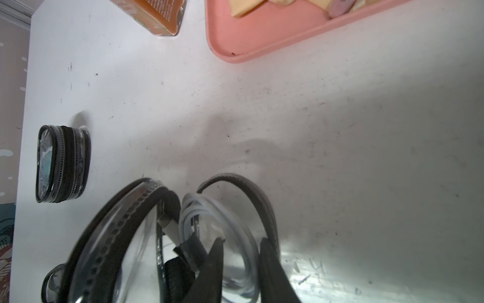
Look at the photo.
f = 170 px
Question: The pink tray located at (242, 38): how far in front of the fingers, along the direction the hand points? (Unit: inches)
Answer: Roughly 4.5 in

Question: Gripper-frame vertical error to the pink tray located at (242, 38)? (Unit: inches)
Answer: 4.1 in up

